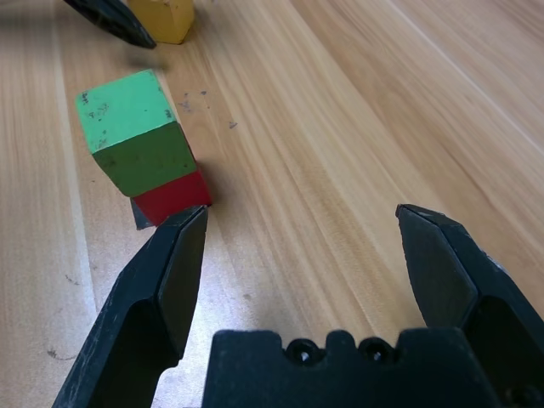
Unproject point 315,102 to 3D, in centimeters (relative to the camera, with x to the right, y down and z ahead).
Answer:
(3.8, -7.8, 25.7)

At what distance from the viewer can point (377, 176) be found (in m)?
0.22

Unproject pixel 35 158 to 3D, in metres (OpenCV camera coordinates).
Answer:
(-0.165, -0.032, 0.236)

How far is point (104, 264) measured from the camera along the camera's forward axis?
0.646ft

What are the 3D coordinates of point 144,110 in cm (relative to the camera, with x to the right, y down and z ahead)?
(-5.5, -4.2, 15.0)

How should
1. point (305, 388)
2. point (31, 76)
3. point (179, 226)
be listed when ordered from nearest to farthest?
point (305, 388)
point (179, 226)
point (31, 76)

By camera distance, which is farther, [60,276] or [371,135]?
[371,135]

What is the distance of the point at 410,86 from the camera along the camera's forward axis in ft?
0.87

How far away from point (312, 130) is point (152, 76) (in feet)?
0.40

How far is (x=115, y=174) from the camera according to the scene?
0.511 feet

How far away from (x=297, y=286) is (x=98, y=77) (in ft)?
0.77

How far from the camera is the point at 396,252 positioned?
0.20m

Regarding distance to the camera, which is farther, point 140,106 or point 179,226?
point 140,106

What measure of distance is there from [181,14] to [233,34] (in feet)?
0.15

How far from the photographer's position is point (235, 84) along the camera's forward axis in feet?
0.88

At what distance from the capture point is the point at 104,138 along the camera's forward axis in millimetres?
143

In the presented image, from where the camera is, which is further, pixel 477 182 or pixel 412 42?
pixel 412 42

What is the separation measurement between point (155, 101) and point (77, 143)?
12.5cm

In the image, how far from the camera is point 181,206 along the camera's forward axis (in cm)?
20.2

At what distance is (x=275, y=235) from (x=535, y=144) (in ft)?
0.65

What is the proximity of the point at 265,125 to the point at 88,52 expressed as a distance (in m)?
0.18

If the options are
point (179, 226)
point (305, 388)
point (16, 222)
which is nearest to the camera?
point (305, 388)

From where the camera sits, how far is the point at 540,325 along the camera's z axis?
67 mm
